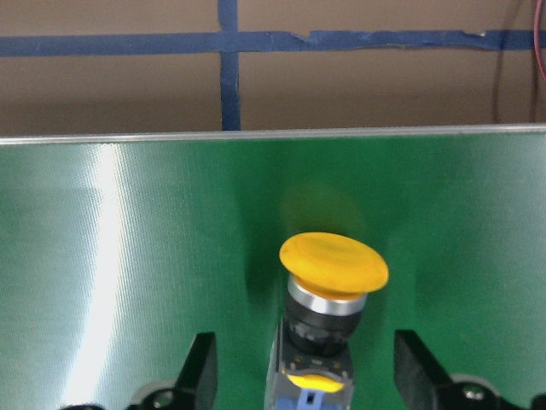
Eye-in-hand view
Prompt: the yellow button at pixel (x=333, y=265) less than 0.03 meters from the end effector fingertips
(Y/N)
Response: N

